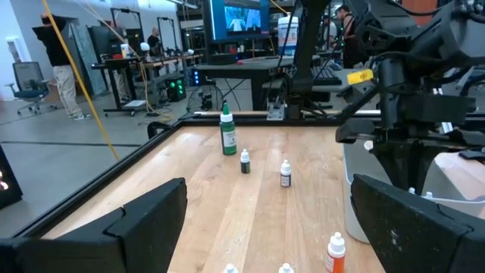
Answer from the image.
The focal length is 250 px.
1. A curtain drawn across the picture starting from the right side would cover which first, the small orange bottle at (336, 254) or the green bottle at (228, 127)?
the small orange bottle
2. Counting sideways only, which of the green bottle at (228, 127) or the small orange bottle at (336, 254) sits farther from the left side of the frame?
the small orange bottle
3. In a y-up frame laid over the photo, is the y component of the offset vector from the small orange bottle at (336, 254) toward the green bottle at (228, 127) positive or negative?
positive
